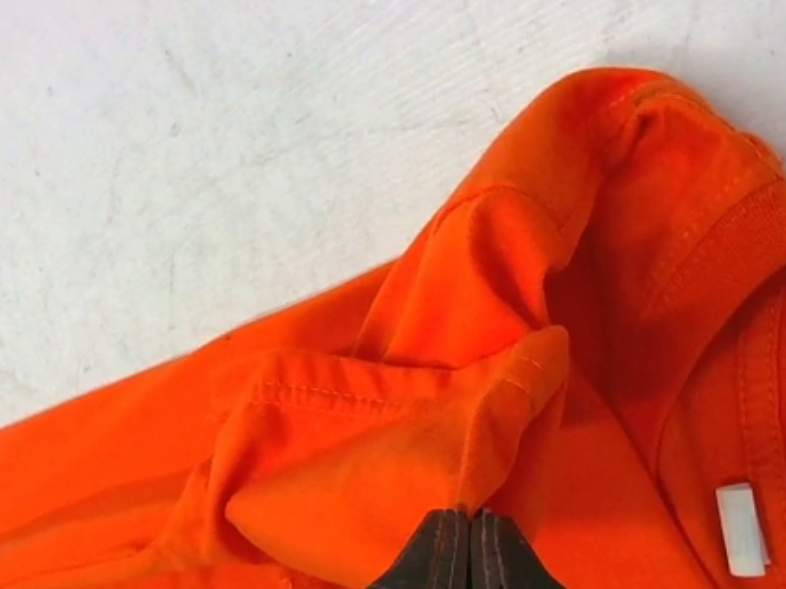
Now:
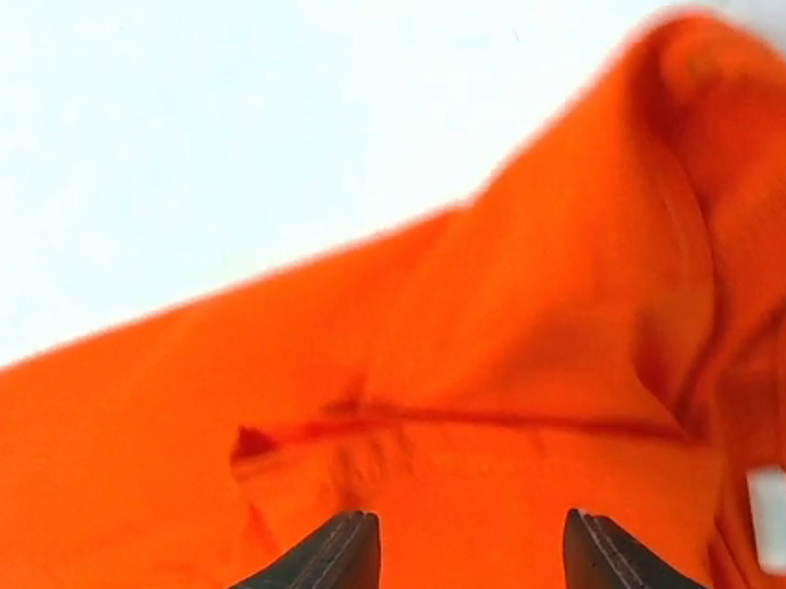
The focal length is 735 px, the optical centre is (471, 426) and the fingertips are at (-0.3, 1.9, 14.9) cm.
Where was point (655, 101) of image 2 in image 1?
[588, 131]
